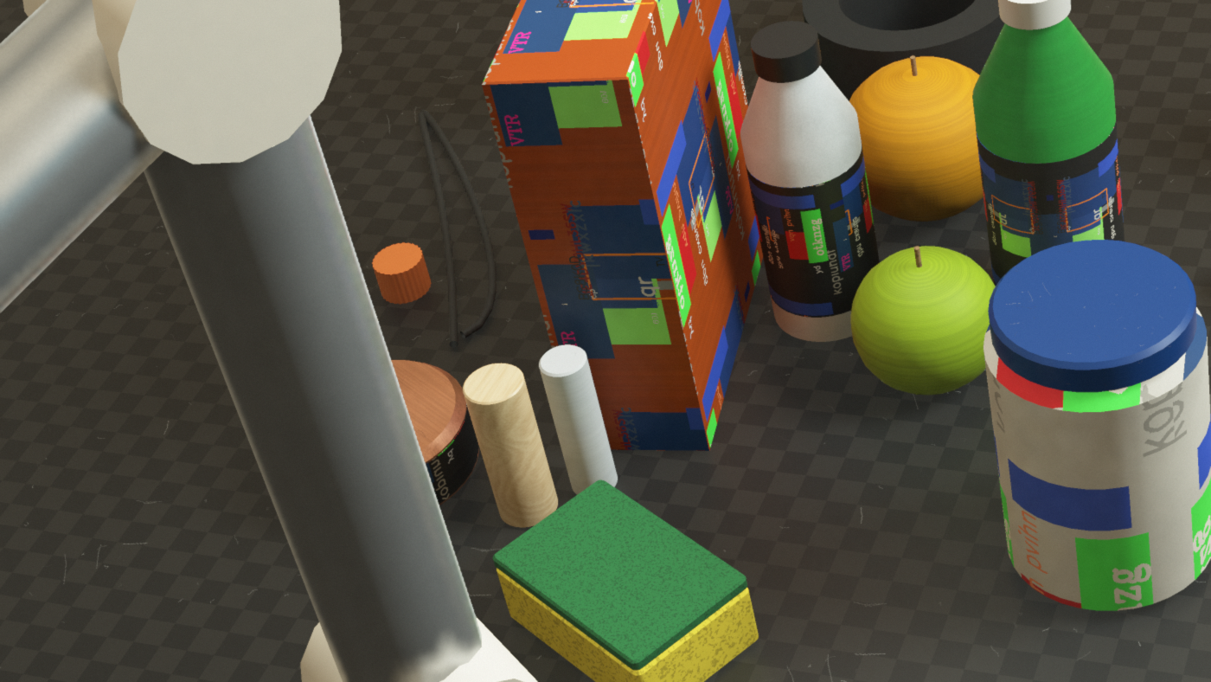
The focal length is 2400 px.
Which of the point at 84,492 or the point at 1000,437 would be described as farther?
the point at 84,492

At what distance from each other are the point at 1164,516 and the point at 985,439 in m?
0.140

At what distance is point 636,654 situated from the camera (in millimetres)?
953

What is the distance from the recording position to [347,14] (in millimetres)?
1467

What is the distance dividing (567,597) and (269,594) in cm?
16.4

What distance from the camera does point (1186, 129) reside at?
121.4 cm

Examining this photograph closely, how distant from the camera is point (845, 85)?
126.3 centimetres

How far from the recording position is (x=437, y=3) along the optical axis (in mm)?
1455

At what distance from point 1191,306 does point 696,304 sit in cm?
24.6

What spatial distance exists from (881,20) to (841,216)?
0.262 m

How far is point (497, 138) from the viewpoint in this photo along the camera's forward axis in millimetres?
1003

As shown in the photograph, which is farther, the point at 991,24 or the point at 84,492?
the point at 991,24

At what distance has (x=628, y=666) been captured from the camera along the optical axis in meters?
0.956

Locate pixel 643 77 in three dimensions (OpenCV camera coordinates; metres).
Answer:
(0.016, -0.109, 0.990)

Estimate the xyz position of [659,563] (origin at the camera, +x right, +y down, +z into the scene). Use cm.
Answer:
(2.2, 9.2, 99.0)

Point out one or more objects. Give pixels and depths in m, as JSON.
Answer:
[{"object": "bottle", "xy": [807, 185], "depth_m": 1.082}, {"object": "cap", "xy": [401, 273], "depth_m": 1.215}]

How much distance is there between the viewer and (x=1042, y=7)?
1006 millimetres

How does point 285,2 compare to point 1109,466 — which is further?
point 1109,466
